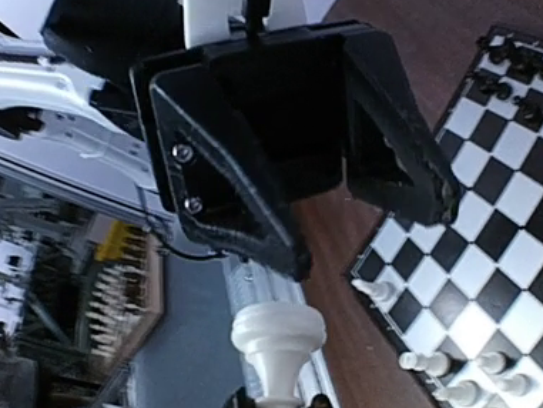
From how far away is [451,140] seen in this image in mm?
397

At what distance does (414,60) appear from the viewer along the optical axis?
0.496 meters

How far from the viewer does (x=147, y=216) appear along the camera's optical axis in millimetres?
894

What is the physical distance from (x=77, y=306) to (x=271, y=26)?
12.937 ft

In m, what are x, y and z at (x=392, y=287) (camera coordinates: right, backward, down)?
(0.103, -0.403, 0.072)

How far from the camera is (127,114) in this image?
29.7cm

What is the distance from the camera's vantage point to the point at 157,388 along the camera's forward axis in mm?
787

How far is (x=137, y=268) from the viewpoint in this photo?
96.1cm

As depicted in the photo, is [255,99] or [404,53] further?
[404,53]

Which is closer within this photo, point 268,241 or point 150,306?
point 268,241

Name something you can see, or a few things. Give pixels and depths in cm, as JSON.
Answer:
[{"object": "white chessman", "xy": [278, 367], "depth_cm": 9.0}]

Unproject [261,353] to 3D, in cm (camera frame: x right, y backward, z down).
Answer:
(-0.2, -9.2, 2.9)

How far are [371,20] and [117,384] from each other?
2.708 ft

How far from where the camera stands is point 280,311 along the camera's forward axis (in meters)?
0.099

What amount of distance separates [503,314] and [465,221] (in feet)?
0.276

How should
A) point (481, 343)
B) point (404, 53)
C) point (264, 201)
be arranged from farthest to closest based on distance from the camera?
point (404, 53)
point (481, 343)
point (264, 201)

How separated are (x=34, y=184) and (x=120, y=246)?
0.264 m

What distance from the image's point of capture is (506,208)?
1.077ft
